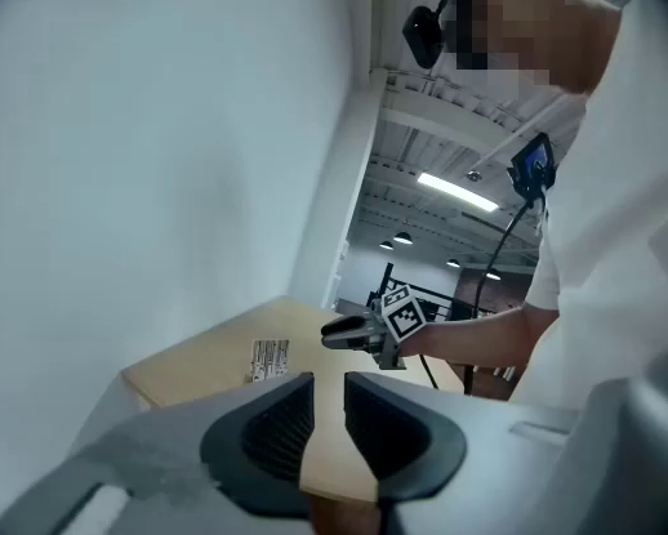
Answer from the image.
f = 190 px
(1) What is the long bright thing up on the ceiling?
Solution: A fluorescent-style light fixture
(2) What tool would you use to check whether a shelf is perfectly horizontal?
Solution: A spirit level
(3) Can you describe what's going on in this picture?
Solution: A person in a white shirt stands at a light wooden table beside a plain pale wall, with a gripper device at one hand that carries black-and-white square markers. A small flat item with printed black-and-white markings lies on the table. Behind them is a large room with an exposed white ceiling and hanging lamps.
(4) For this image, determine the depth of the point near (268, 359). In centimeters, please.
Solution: 40 cm
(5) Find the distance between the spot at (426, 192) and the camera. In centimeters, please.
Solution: 323 cm
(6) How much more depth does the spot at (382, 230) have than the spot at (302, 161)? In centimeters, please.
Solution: 297 cm
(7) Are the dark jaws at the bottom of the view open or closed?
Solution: The jaws are open, with a gap between them.
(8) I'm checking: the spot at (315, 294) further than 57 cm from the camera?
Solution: Yes
